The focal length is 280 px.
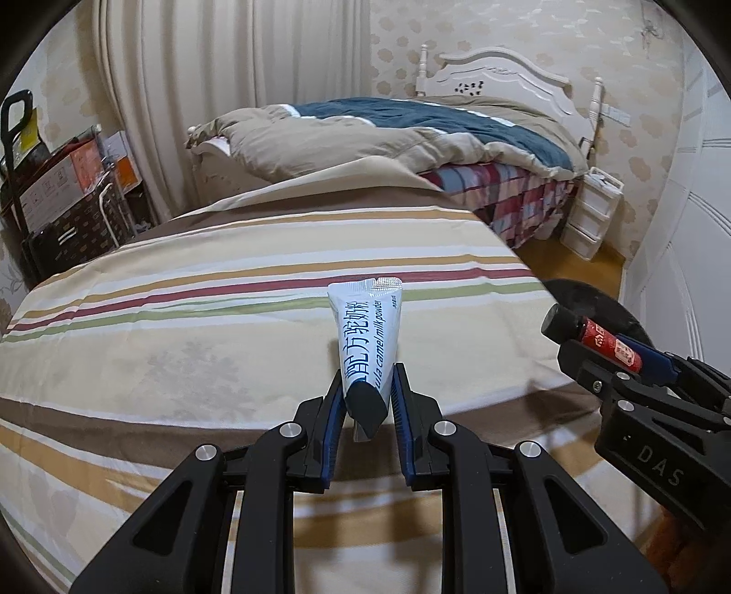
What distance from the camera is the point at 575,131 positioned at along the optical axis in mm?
1226

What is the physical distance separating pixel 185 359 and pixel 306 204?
0.223 metres

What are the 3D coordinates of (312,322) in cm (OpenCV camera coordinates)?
(-3.8, 1.1, 19.1)

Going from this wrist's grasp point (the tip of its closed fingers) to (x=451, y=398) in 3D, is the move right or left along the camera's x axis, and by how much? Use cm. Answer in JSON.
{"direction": "right", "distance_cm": 4.9}

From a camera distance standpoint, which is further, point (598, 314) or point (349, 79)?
point (349, 79)

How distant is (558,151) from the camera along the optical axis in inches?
35.76

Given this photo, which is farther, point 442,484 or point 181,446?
point 181,446

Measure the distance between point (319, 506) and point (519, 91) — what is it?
236.7 cm

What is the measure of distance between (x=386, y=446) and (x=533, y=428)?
0.089 metres

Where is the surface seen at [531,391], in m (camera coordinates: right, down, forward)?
(0.105, 0.054, 0.151)

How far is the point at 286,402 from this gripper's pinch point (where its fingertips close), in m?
0.052

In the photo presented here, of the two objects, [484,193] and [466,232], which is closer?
[466,232]

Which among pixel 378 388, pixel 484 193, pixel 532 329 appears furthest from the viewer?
pixel 484 193

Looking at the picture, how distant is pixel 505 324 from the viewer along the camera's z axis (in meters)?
0.192

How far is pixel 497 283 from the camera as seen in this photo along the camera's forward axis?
224 mm

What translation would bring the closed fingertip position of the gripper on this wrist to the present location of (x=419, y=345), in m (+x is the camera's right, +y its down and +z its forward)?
(0.034, -0.010, 0.049)

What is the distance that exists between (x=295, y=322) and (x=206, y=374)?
0.238 ft

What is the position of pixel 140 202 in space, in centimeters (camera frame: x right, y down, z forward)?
(-137.5, -63.2, 119.1)

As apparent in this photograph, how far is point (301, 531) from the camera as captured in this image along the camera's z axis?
98mm

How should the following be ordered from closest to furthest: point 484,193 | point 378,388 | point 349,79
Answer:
point 378,388 → point 484,193 → point 349,79

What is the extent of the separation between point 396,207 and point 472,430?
0.258m

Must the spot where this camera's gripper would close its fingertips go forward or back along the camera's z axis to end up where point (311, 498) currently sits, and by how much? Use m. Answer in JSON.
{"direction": "back", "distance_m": 0.020}

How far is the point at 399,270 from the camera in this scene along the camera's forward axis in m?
0.232

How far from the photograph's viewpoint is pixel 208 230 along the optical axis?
28.1 cm

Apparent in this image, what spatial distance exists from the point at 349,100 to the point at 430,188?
66.52 inches

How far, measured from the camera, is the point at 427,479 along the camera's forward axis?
0.205ft

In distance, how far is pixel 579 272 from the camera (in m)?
1.319
